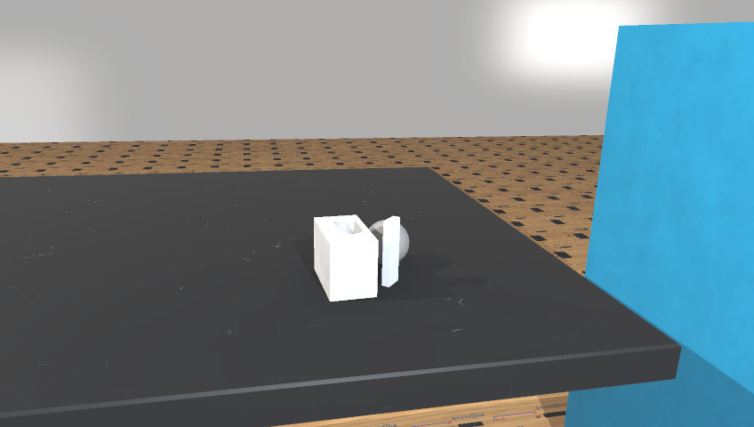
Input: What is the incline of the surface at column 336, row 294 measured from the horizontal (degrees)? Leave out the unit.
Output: 90
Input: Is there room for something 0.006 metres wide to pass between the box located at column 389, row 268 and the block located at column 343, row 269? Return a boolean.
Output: True
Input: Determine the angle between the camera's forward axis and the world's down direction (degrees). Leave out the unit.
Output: 73
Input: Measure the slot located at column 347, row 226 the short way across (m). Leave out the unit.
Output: 0.020
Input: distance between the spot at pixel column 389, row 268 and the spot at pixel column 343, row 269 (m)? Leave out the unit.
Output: 0.047
